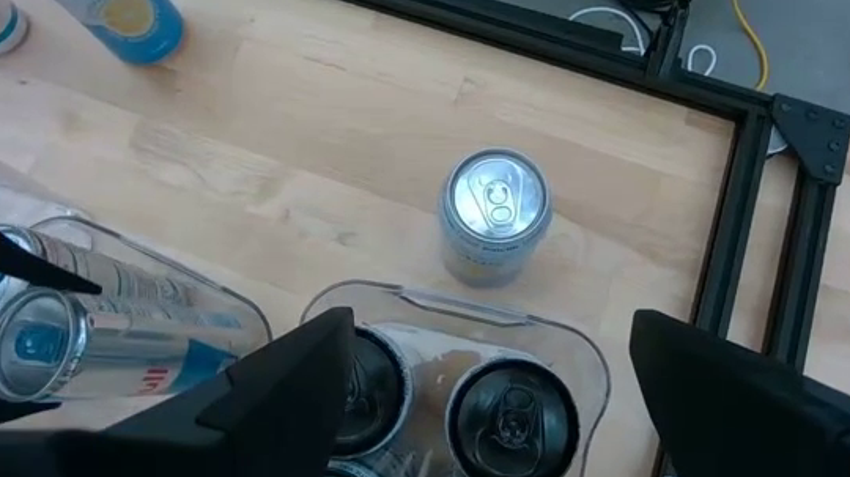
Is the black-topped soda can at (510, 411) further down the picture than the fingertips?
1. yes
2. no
1. yes
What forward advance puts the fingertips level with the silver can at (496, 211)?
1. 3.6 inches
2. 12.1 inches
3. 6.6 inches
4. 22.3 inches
3. 6.6 inches
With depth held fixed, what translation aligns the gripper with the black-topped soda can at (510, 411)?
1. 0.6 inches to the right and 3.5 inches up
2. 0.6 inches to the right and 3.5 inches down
2. 0.6 inches to the right and 3.5 inches down
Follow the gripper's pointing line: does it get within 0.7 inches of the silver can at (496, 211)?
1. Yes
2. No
2. No
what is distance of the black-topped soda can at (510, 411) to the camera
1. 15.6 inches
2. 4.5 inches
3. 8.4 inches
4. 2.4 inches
3. 8.4 inches
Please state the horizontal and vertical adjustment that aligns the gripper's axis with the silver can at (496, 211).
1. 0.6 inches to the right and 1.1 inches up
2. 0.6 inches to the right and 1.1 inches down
2. 0.6 inches to the right and 1.1 inches down
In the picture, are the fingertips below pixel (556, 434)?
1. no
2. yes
1. no
